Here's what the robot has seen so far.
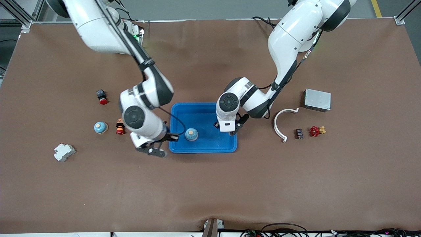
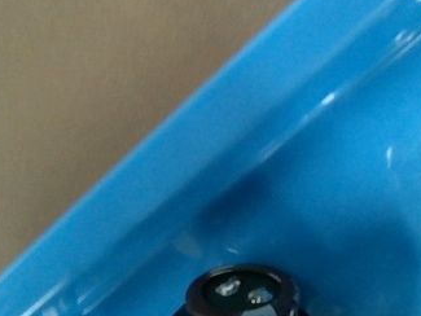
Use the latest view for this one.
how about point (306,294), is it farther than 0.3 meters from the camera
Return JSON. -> {"value": false}
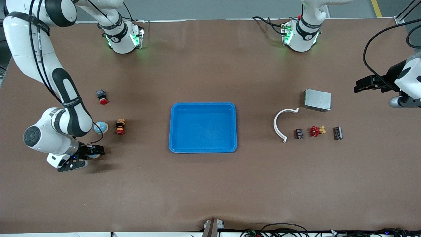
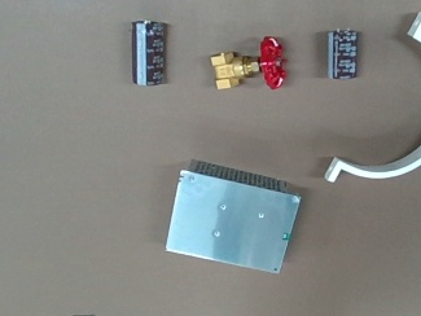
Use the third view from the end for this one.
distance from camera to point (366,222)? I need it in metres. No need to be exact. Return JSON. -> {"value_m": 0.13}
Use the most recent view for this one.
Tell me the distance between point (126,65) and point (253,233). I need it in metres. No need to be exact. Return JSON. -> {"value_m": 0.22}
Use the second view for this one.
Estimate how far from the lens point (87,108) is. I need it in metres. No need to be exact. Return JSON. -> {"value_m": 0.15}
